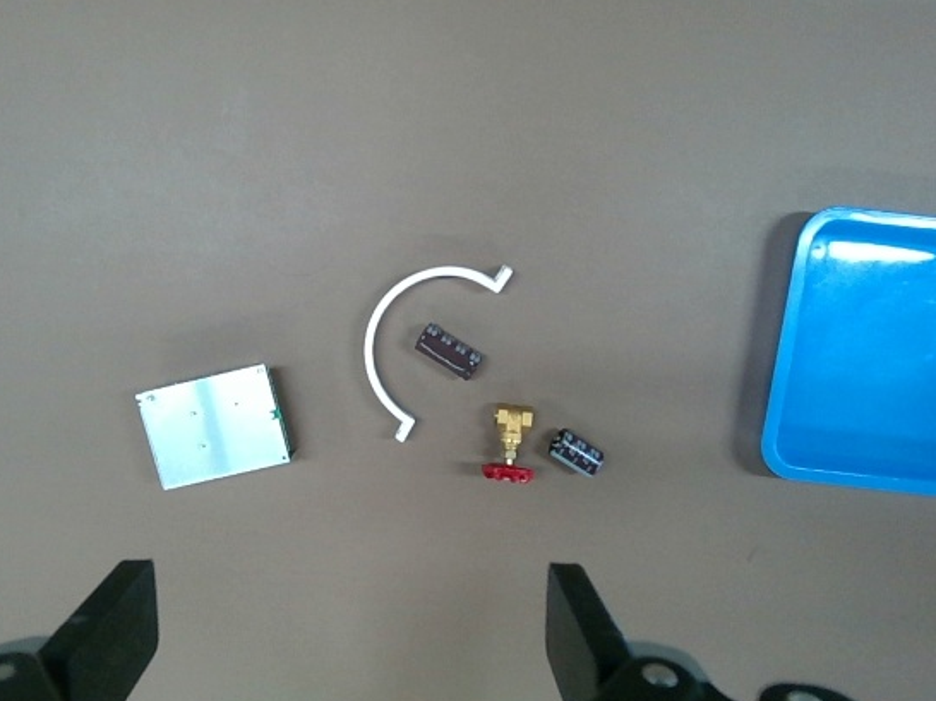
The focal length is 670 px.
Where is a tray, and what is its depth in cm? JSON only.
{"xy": [851, 419], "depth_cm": 66.4}
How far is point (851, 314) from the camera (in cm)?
65.2
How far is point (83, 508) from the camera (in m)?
0.690
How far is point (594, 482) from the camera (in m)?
0.679
